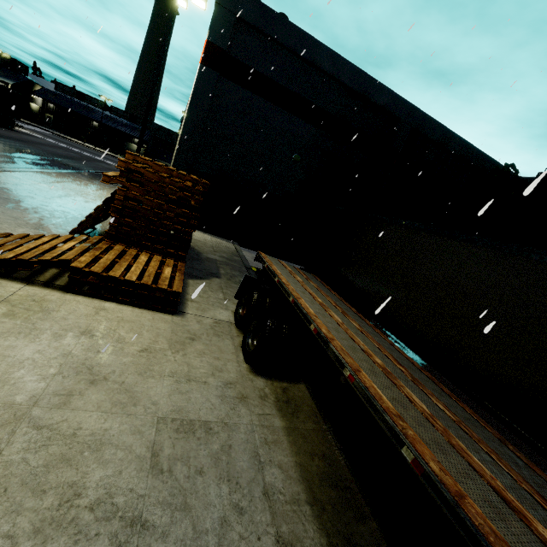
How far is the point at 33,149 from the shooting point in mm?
22609

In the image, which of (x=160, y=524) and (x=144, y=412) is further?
(x=144, y=412)

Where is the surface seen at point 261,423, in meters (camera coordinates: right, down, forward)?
(-0.17, 2.10, 3.82)

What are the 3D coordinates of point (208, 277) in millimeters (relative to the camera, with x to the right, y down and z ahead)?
(-2045, 120, 8555)

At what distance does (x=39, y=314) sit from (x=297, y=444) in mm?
4279

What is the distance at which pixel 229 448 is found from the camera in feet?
10.7

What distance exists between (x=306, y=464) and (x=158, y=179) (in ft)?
21.1

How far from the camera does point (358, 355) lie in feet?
12.0

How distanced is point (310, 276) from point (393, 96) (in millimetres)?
13632

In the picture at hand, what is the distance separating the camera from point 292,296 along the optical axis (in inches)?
195

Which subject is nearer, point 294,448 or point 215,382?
point 294,448

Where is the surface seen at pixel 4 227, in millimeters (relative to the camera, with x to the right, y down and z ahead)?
(-6377, -1085, 6488)

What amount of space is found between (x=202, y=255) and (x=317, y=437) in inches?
321

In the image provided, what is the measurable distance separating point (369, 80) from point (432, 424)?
17281 mm

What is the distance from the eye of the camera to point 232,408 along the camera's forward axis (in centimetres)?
388

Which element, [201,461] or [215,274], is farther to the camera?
[215,274]

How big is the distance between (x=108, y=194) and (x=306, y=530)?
667 inches

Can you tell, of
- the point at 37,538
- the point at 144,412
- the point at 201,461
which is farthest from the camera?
the point at 144,412

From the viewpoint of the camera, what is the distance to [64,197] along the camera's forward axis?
1110 cm

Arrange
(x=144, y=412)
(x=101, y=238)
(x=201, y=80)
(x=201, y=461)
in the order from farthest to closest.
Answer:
1. (x=201, y=80)
2. (x=101, y=238)
3. (x=144, y=412)
4. (x=201, y=461)

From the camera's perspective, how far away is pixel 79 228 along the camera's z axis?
7020 mm

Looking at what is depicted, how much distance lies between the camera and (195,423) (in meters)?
3.42

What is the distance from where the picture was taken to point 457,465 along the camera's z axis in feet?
7.57
